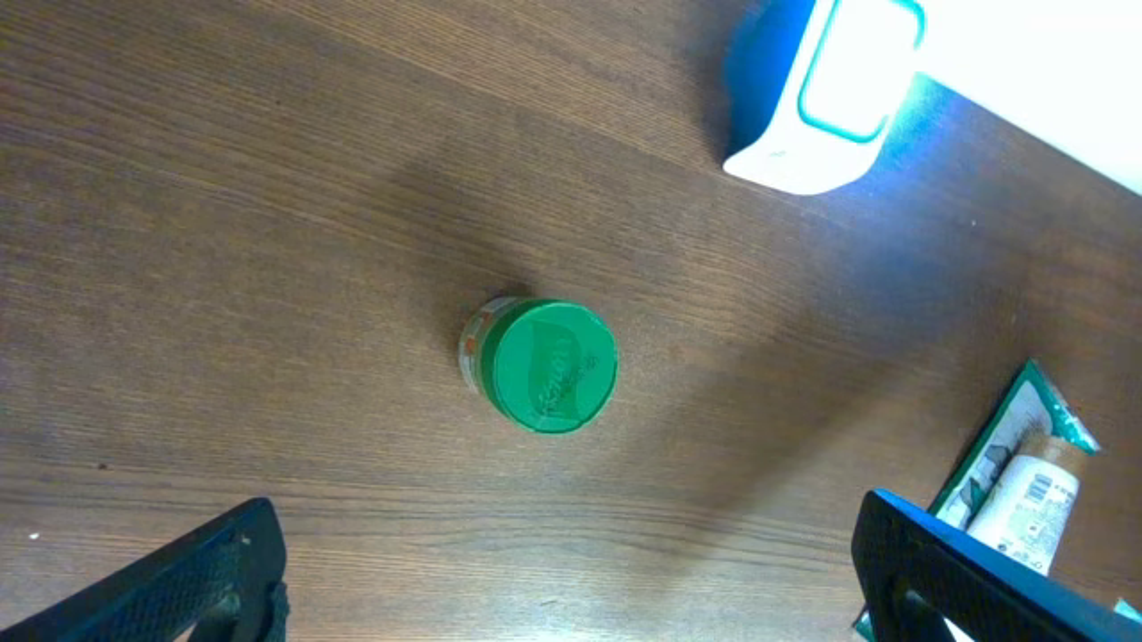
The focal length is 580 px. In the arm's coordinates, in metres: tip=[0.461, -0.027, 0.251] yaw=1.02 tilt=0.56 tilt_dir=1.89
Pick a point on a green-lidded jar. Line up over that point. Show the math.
Green-lidded jar: pixel (537, 341)
Where the gripper would land: (404, 365)
Gap right in the image ≈ 0.052 m
Gap up in the image ≈ 0.018 m
Image right, in the arm's axes = (cos(yaw), sin(yaw)) = (cos(1.02), sin(1.02)) = (0.523, 0.852)
Image up, in the arm's axes = (-sin(yaw), cos(yaw)) = (-0.852, 0.523)
Move = gap right × image right + gap up × image up = 0.052 × (0.523, 0.852) + 0.018 × (-0.852, 0.523) = (0.012, 0.054) m
Goal = tip + move = (0.461, -0.027) + (0.012, 0.054) = (0.473, 0.027) m
Length of the move = √(0.012² + 0.054²) = 0.055 m
Lined up before the move (within 0.02 m)? 0.055 ≥ 0.02, so no
